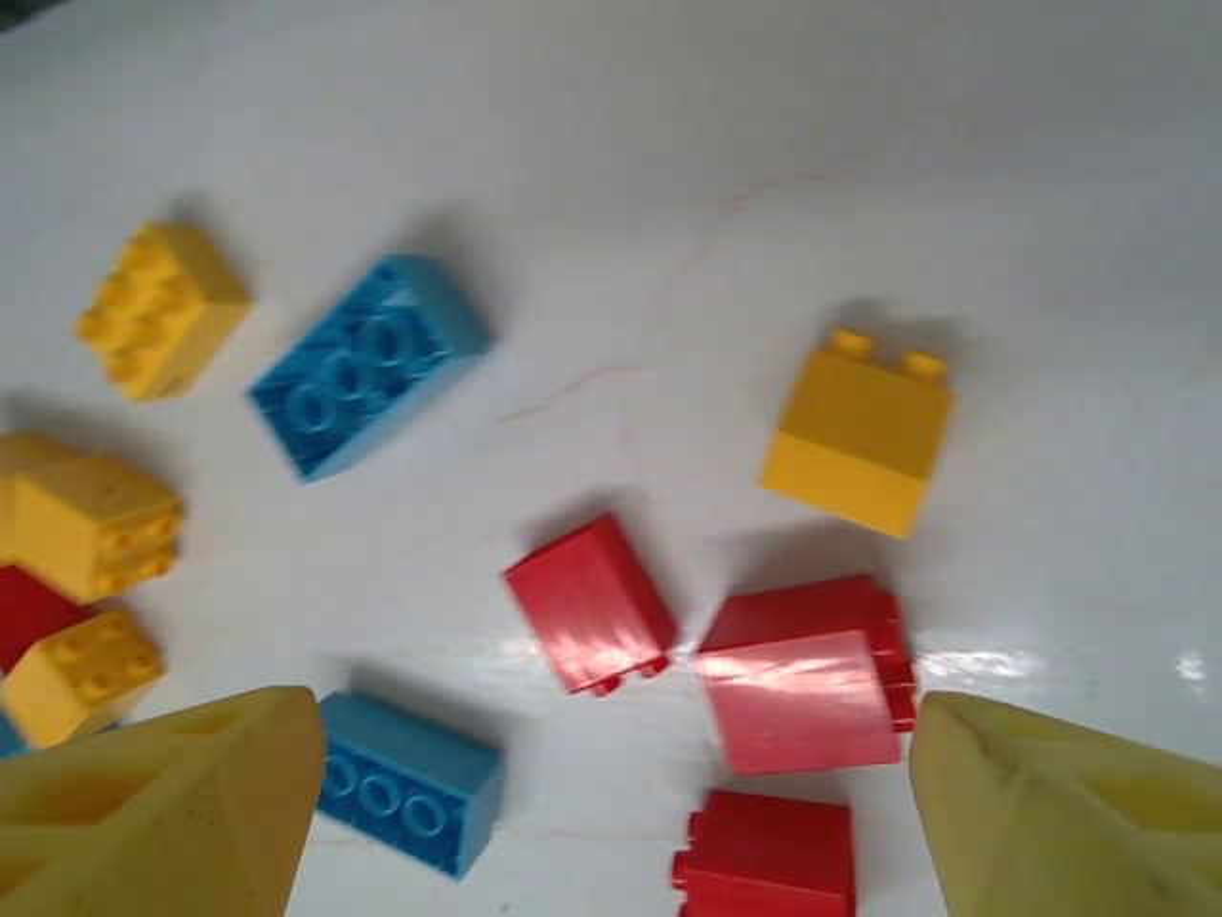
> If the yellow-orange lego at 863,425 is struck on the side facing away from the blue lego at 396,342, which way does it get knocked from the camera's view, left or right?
left
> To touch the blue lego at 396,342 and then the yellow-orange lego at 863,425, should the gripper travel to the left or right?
right
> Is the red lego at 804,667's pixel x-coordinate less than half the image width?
no
